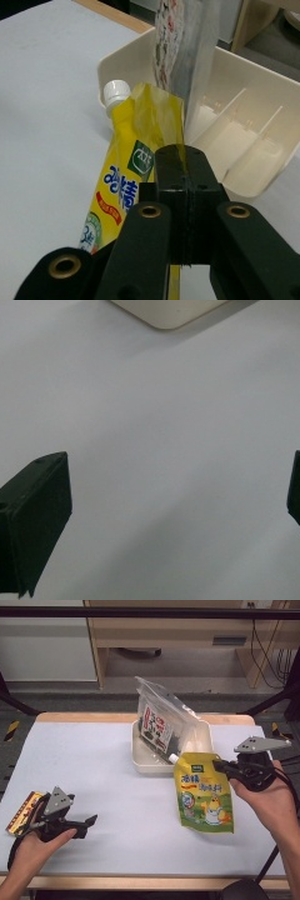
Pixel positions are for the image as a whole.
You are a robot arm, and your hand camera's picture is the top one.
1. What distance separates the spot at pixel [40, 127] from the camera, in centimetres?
That's 37.4 centimetres.
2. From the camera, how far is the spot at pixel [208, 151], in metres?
0.347 metres from the camera.
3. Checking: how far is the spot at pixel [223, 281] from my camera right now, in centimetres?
I'd say 7.0 centimetres.
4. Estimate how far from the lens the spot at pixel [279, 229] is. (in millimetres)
It's about 287 millimetres away.
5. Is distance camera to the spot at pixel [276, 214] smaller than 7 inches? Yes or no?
no
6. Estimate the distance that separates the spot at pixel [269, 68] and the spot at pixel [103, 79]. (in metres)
About 1.382 metres, straight-line.
